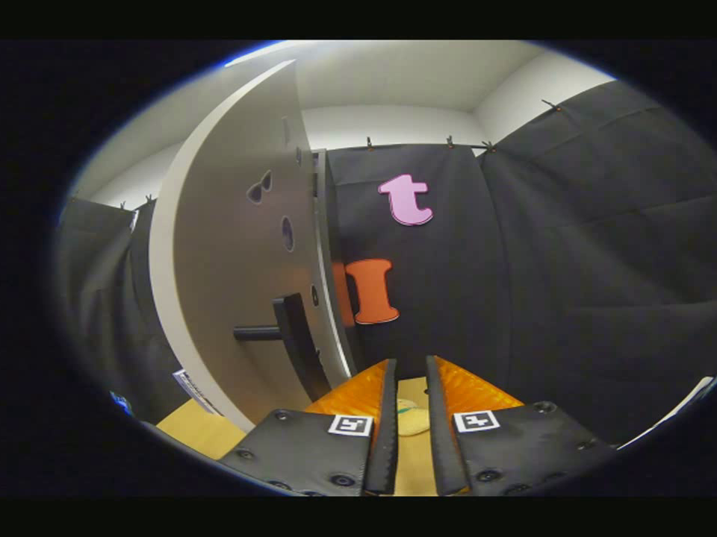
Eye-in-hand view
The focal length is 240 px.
Figure out the depth difference between the point at x=521, y=324 and the closer point at x=579, y=250
0.227 metres
Of the point at x=274, y=435 and the point at x=407, y=140, which has the smaller depth?
The point at x=274, y=435
From this vantage point, how far off is the point at x=490, y=193?
0.879 metres
depth from camera for the point at x=404, y=162
0.891 metres
